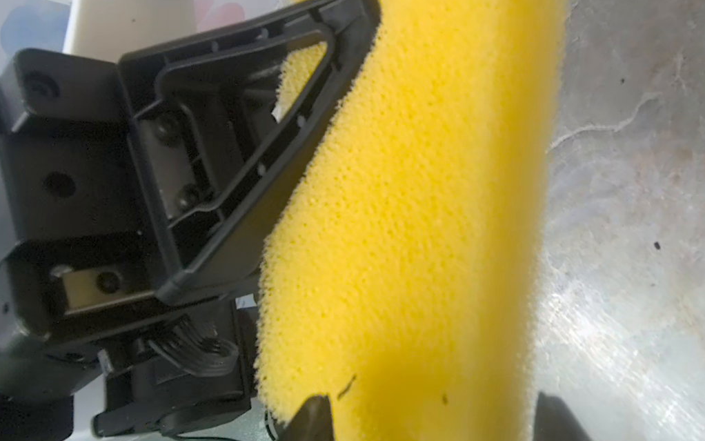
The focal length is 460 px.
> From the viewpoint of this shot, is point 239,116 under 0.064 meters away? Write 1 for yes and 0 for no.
0
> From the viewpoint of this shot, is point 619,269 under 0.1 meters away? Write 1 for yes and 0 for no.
0
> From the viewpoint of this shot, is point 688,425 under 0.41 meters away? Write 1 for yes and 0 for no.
1
